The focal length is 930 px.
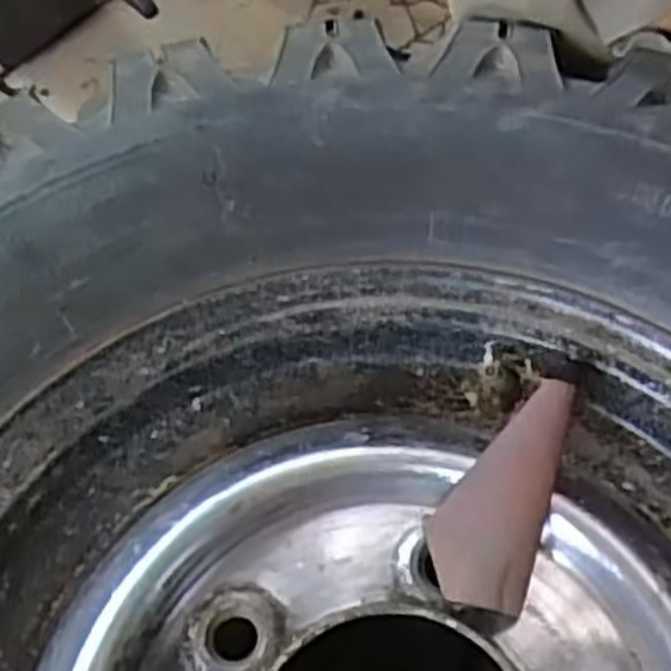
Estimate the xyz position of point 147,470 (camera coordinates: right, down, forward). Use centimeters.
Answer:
(-9.3, 6.7, 46.5)

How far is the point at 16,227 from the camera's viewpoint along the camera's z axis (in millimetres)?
445

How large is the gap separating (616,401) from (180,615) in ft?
0.748

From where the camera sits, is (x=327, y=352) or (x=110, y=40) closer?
(x=327, y=352)

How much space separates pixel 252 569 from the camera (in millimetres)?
417

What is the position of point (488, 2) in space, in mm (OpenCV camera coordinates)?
(88, -192, 537)

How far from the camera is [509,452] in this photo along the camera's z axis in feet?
1.353

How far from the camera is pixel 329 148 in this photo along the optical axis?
0.473m

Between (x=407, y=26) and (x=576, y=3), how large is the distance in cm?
32.2

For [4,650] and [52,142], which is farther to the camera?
[52,142]

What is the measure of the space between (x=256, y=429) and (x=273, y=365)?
0.034m

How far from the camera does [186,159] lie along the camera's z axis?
46.7 cm

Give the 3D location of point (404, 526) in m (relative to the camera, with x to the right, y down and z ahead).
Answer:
(0.032, 0.087, 0.427)

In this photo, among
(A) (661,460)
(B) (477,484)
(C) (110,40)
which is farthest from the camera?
(C) (110,40)

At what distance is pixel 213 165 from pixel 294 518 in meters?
0.178

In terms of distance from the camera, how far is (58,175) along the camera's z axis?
1.519ft

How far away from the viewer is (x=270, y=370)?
482 millimetres

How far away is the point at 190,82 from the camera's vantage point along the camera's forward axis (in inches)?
19.99

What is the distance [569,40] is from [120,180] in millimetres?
267

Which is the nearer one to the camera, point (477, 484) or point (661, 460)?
point (477, 484)

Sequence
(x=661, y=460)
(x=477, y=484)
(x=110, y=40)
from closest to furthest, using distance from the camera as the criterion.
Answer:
(x=477, y=484) → (x=661, y=460) → (x=110, y=40)

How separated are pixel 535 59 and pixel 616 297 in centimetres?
15.2

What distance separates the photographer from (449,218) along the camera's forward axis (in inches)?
18.24
